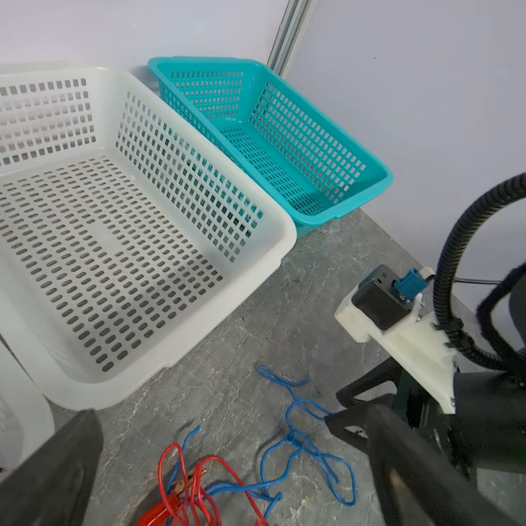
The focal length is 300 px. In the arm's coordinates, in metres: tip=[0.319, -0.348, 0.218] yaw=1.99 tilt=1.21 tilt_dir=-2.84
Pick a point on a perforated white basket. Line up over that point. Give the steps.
Perforated white basket: pixel (109, 236)
Spot straight below the gripper: (152, 496)
Error right in the picture: about -0.090 m
Error up in the picture: about 0.234 m
Picture right, in the arm's axes = (cos(yaw), sin(yaw)) = (cos(1.99), sin(1.99)) = (-0.407, 0.913)
Picture up, in the arm's axes = (-sin(yaw), cos(yaw)) = (-0.913, -0.407)
Move = error right * picture right + error up * picture up = -0.090 * (-0.407, 0.913) + 0.234 * (-0.913, -0.407) = (-0.177, -0.177) m
Target = tip + move = (0.319, -0.348) + (-0.177, -0.177) = (0.142, -0.525) m
Length of the move = sqrt((-0.177)^2 + (-0.177)^2) = 0.250 m
Already lined up (within 0.02 m)? 0.250 >= 0.02, so no
